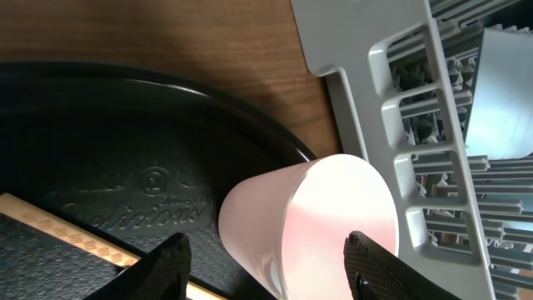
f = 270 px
- TCP correction for the shallow black tray at [132, 144] (centimeters): left by 7.5, up by 0.9
- the shallow black tray at [132, 144] depth along approach from the fingertips (centimeters): 6.5
- jaw tips to the thin wooden stick at [15, 207] forward along the gripper's axis (centimeters): 2.5
- left or right from the fingertips to the thin wooden stick at [15, 207]: left
